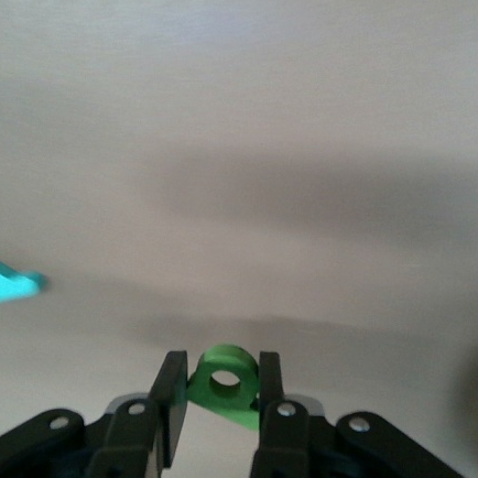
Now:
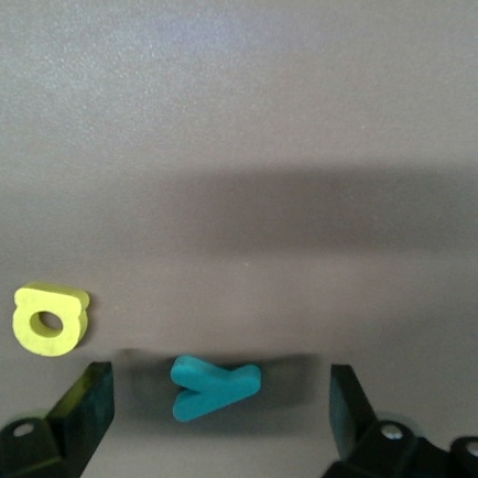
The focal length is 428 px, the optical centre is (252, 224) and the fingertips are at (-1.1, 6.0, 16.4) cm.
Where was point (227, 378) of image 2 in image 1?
[10, 277]
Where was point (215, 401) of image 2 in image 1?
out of view
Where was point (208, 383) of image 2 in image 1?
out of view
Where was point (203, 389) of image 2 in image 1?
out of view
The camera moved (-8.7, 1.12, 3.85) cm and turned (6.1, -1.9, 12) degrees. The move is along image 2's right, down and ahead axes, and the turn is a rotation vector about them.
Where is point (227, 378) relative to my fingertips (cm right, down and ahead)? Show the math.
Same point in image 1: (10, 277)
Lens distortion: small
Corrected for the turn = (10, 277) rotated by (-6.1, 1.9, -12) degrees = (44, 371)
Shift in x = 44 - 227 = -183 px
Pixels from centre = 44 - 252 = -208 px
Depth = (focal length × move right - pixels from centre × move ahead) / shift = (428 × (-8.7) - (-208) × 3.85) / (-183) = (-3723.6 - (-800.8)) / (-183) = -2922.8 / (-183) = 16.0 cm
Right of the camera = (x - centre x) × depth / focal length = (227 - 252) × 16.0 / 428 = -0.9 cm
Down from the camera = (y - centre y) × depth / focal length = (378 - 224) × 16.0 / 428 = 5.8 cm
From the fingertips = (right, down, depth) - fingertips = (-0.9, 5.8, 16.0) - (-1.1, 6.0, 16.4) = (0.2, -0.2, -0.4) cm
Between the fingers? yes
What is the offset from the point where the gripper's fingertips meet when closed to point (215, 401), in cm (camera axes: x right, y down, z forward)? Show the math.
Same point in image 1: out of view, so can't triangulate
Estimated depth ≈ 15.6 cm
Right of the camera = (x - centre x) × depth / focal length = (215 - 252) × 15.6 / 428 = -1.3 cm
Down from the camera = (y - centre y) × depth / focal length = (401 - 224) × 15.6 / 428 = 6.5 cm
From the fingertips = (right, down, depth) - fingertips = (-1.3, 6.5, 15.6) - (-1.1, 6.0, 16.4) = (-0.2, 0.5, -0.8) cm
Between the fingers? yes
